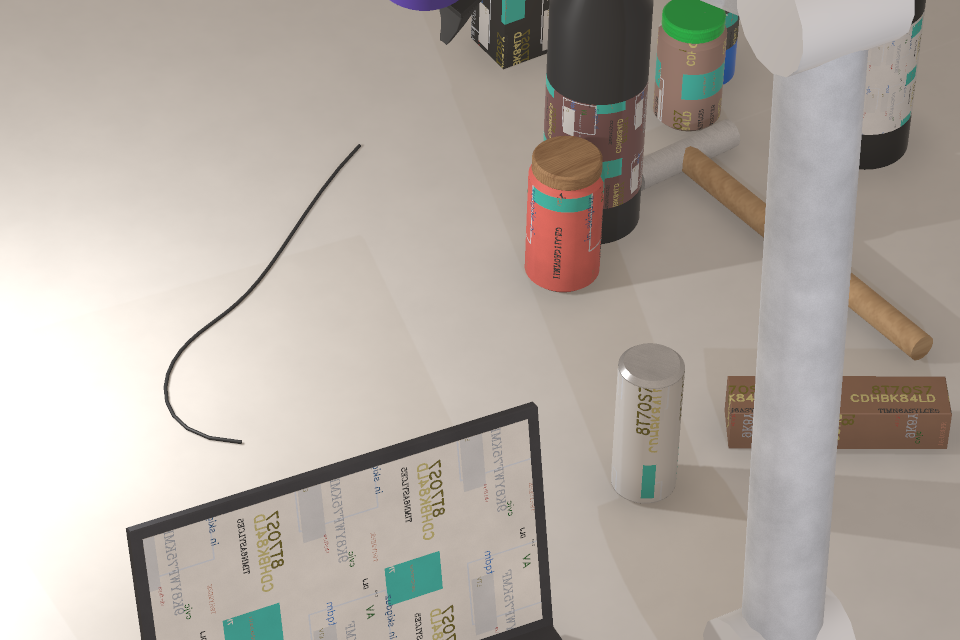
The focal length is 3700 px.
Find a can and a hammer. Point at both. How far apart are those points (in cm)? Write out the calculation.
Can: pixel (647, 422), depth ~ 293.8 cm
Hammer: pixel (751, 212), depth ~ 325.1 cm
Gap in the image plane ~ 20.5 cm
Depth gap = 325.1 - 293.8 = 31.3 cm
Straight-line distance = sqrt(gap in the image plane**2 + depth gap**2) = sqrt(20.5**2 + 31.3**2) = 37.4 cm
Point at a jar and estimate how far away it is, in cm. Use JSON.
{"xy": [690, 65], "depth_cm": 331.4}
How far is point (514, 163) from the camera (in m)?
3.33
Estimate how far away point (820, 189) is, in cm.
240.7
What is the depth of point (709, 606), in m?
2.92
